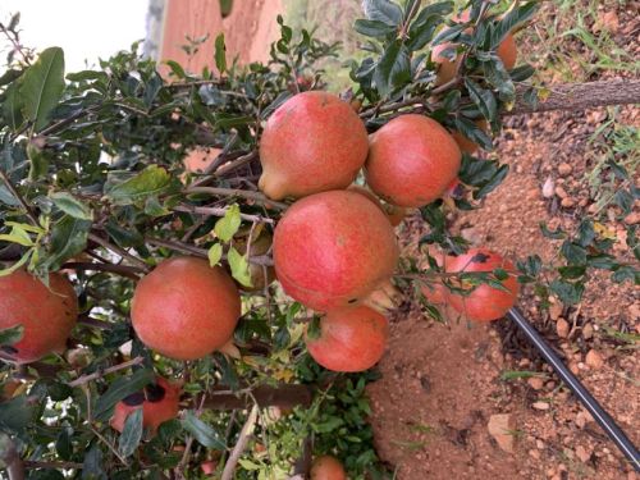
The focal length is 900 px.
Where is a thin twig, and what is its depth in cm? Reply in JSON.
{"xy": [240, 195], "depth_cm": 61.8}
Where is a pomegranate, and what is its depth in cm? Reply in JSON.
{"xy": [333, 250], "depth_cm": 56.6}
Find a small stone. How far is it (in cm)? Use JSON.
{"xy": [502, 430], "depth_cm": 104.8}
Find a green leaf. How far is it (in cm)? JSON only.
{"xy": [42, 86], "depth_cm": 58.2}
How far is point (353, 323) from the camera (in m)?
0.774
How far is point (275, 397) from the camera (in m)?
1.091
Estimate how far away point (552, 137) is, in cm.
112.9
